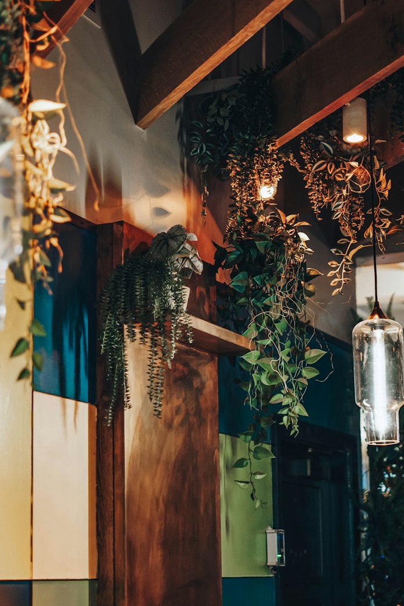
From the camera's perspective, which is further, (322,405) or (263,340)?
(322,405)

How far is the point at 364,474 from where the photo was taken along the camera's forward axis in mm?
6670

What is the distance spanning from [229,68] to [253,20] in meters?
1.39

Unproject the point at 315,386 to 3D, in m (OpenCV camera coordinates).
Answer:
(0.72, 0.52, 5.98)

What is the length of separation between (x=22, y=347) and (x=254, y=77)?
10.5 feet

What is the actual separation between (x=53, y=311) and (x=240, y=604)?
2084mm

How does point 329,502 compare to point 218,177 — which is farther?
point 329,502

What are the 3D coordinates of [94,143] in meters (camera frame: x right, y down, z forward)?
(-0.44, -0.65, 3.91)

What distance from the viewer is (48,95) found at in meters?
3.57

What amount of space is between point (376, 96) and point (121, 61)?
1397mm

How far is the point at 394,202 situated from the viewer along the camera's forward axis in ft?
20.6

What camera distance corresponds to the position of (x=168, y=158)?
4513mm

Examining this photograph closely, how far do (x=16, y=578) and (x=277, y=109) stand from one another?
8.31 feet

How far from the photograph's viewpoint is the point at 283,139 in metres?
4.56

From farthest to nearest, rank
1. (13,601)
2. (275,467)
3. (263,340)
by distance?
(275,467), (263,340), (13,601)

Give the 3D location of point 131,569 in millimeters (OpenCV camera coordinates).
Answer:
(-262, 990, 3539)

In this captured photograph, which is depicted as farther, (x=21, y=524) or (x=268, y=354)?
(x=268, y=354)

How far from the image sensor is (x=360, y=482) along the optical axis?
6608mm

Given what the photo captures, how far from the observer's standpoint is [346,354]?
6554mm

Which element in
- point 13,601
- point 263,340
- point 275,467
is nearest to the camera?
point 13,601

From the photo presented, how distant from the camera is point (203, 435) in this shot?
13.9ft

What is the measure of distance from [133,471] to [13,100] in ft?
6.68

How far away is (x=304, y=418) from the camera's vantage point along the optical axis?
5.78 meters
